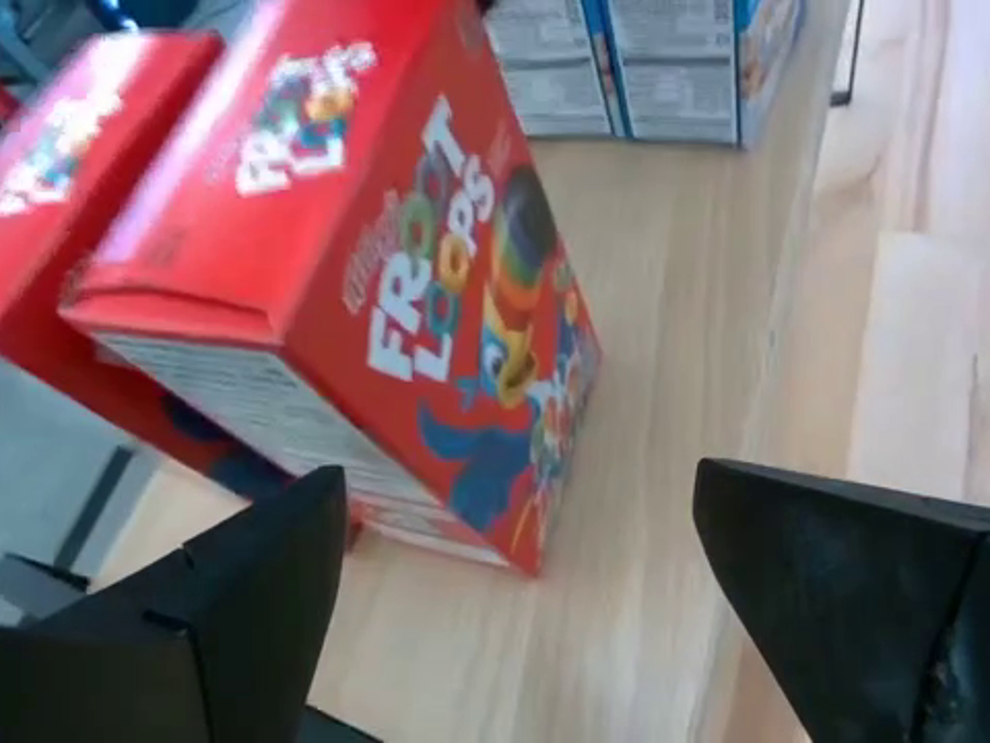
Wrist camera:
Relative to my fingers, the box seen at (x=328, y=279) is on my left.
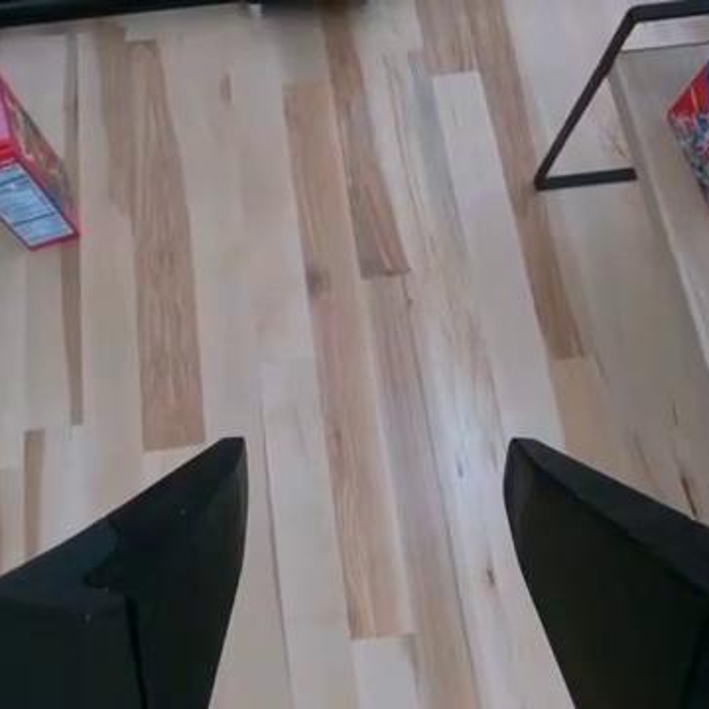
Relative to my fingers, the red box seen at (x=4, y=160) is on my left.
